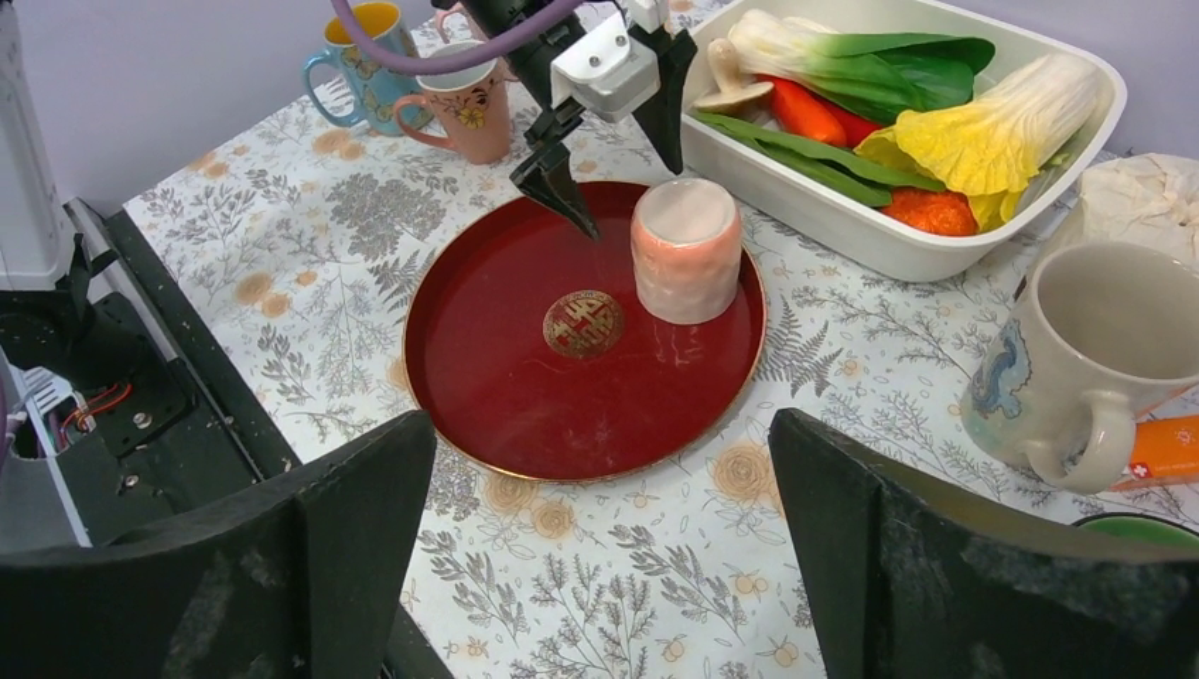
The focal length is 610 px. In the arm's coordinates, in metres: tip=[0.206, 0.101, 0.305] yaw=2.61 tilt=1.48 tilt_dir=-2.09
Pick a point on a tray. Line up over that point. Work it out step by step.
Tray: pixel (567, 388)
Spot straight below the gripper: (661, 632)
Offset right in the image: about -0.066 m
Offset up in the image: about 0.182 m
Image right, in the arm's axes = (cos(yaw), sin(yaw)) = (cos(2.61), sin(2.61)) = (-0.862, 0.507)
Image up, in the arm's axes = (-sin(yaw), cos(yaw)) = (-0.507, -0.862)
Move = offset right * image right + offset up * image up = -0.066 * (-0.862, 0.507) + 0.182 * (-0.507, -0.862) = (-0.035, -0.190) m
New position = tip + move = (0.206, 0.101) + (-0.035, -0.190) = (0.171, -0.089) m
Distance to move = sqrt((-0.035)^2 + (-0.190)^2) = 0.193 m
Already lined up (within 0.02 m)? 0.193 >= 0.02, so no
